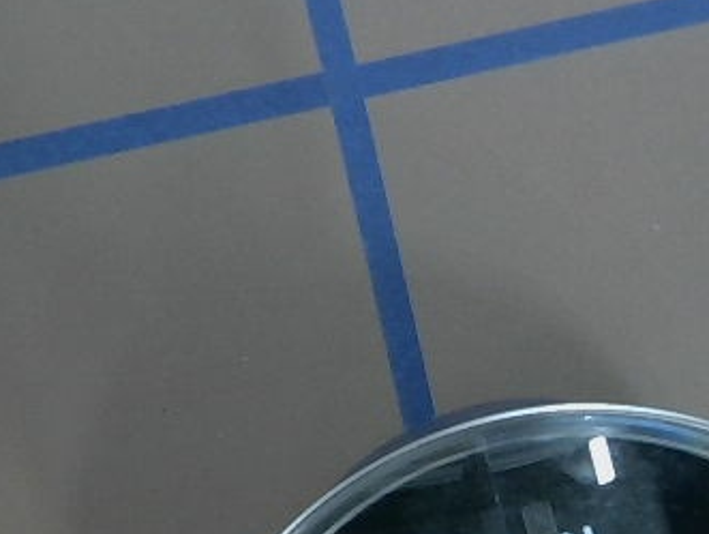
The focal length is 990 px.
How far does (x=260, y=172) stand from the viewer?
11.68 inches

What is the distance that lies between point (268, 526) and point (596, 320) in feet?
0.375

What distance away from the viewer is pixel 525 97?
293 mm

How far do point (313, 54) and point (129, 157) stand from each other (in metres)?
0.061

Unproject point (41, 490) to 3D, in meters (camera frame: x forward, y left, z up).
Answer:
(0.298, 0.090, -0.065)

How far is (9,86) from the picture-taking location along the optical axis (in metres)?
0.302

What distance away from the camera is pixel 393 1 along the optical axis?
0.970ft

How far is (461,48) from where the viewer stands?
0.965ft

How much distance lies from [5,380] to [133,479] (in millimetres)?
46

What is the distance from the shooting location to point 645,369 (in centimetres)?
28.8

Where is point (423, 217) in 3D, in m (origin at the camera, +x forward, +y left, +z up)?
(0.293, -0.020, 0.014)

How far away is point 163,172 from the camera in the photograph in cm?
29.8

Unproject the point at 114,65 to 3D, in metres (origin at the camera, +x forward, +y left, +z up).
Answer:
(0.300, 0.068, 0.058)

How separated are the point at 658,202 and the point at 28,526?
20.7 cm

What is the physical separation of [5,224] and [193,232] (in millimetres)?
53

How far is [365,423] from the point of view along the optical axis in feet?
0.961

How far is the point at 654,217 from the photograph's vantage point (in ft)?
0.949

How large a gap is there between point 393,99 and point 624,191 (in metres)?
0.073
